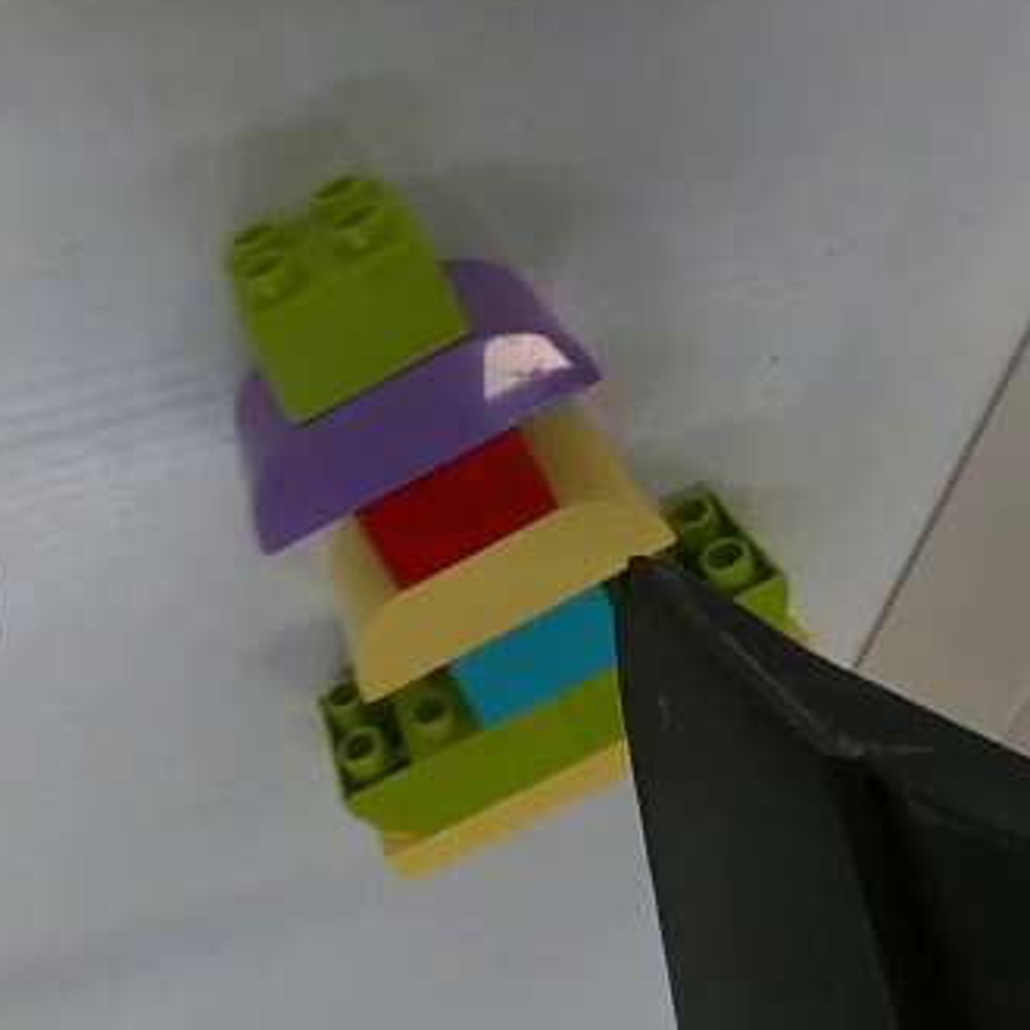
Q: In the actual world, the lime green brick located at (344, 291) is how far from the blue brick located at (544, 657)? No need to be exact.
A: 3 in
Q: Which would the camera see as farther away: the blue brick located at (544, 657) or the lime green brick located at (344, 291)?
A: The blue brick
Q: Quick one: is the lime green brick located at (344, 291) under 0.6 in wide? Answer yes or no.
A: No
